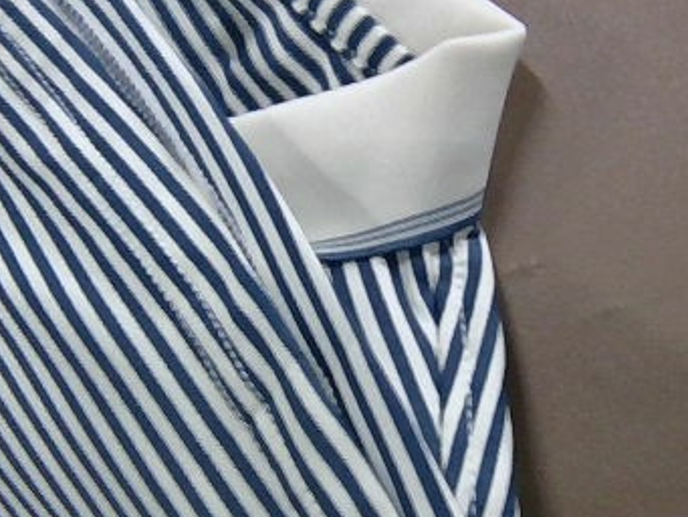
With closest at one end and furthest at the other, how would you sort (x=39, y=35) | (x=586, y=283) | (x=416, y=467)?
(x=416, y=467), (x=586, y=283), (x=39, y=35)

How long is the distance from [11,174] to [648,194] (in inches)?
5.58

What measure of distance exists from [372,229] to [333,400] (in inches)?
1.60

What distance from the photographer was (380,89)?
206 mm

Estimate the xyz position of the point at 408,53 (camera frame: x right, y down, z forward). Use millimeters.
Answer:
(14, -45, 209)

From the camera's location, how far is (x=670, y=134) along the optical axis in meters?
0.194

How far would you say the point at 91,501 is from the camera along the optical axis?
19.6cm

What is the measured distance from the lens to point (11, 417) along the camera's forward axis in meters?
0.206

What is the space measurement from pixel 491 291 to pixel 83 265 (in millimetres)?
87

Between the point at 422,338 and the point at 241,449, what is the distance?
4.4 cm

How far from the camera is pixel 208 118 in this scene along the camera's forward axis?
20.6 centimetres

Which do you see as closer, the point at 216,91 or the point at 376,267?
the point at 376,267

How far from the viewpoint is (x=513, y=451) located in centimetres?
19.5

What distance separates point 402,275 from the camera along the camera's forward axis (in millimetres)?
202

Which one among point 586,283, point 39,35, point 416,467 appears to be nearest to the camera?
point 416,467

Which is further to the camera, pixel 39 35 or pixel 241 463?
pixel 39 35

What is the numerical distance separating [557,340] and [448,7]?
0.076 meters

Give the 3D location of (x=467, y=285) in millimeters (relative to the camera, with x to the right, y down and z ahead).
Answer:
(27, 6, 202)

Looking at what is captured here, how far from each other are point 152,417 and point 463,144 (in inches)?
3.42

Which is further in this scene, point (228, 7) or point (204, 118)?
point (228, 7)

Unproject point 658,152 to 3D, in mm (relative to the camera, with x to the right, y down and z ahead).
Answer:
(66, -22, 195)

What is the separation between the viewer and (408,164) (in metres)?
0.204

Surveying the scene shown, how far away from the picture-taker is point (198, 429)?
18.4cm
